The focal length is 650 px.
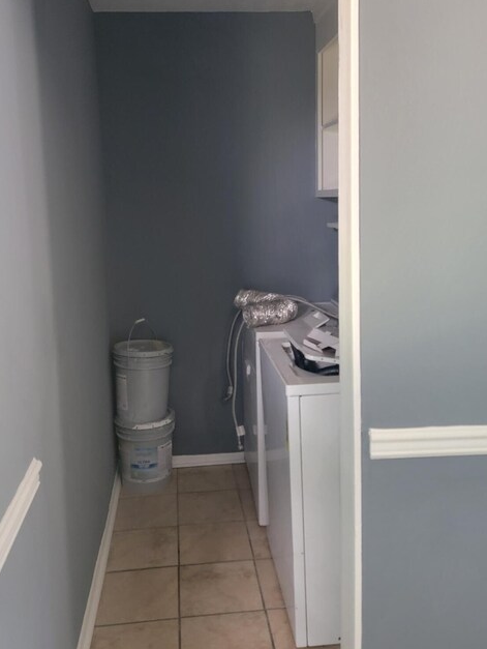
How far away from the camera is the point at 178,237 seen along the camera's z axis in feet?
10.6

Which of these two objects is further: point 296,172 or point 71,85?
point 296,172

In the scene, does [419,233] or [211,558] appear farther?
[211,558]

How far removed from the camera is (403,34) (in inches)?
56.7

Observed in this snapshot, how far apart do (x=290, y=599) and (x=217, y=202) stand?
1847 millimetres

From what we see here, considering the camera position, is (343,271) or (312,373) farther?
(312,373)

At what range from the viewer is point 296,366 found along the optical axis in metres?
2.19

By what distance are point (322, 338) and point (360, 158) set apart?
1.09 metres

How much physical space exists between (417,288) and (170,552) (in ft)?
5.47

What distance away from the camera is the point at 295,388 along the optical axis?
1.98 metres

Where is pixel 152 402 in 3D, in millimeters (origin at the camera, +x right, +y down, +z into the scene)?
(-437, 369, 3119)

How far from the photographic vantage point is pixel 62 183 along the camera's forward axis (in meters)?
1.96

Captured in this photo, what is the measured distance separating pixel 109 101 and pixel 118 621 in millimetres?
2247

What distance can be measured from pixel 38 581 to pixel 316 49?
8.63ft

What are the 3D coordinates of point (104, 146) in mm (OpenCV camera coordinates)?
(-680, -873, 3105)

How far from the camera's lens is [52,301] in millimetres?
1793

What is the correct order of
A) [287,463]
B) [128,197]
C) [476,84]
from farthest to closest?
[128,197] > [287,463] > [476,84]

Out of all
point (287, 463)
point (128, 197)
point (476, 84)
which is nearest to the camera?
point (476, 84)

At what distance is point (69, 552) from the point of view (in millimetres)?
1907

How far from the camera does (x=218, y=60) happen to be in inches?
121

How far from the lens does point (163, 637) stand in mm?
2191

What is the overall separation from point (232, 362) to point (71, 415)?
143 cm

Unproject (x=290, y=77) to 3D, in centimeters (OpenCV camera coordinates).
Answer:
(23, -123, 314)
